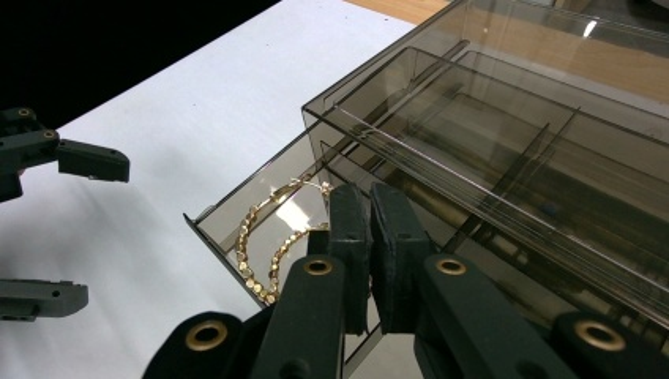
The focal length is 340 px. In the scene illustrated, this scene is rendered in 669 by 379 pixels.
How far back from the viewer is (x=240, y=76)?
356 millimetres

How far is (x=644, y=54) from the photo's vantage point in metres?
0.168

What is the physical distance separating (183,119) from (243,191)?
22.6 centimetres

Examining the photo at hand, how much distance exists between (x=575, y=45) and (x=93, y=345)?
32.5cm

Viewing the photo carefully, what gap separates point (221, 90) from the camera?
0.347 meters

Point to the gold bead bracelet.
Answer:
(272, 237)

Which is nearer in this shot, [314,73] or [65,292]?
[65,292]

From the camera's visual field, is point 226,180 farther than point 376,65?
Yes

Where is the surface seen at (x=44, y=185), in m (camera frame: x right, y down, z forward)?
(-0.251, -0.003, 0.295)

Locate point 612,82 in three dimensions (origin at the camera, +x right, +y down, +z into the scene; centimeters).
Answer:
(14.8, -5.6, 18.1)

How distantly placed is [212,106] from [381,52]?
21.7 cm

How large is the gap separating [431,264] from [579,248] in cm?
6.0

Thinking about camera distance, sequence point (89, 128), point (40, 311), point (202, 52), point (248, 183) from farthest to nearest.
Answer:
point (202, 52), point (89, 128), point (40, 311), point (248, 183)

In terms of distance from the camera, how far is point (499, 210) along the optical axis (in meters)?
0.111

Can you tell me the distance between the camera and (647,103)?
0.571 ft

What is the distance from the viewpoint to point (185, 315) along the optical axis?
0.687 feet

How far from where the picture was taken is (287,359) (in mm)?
48

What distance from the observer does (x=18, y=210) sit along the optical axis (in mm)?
281
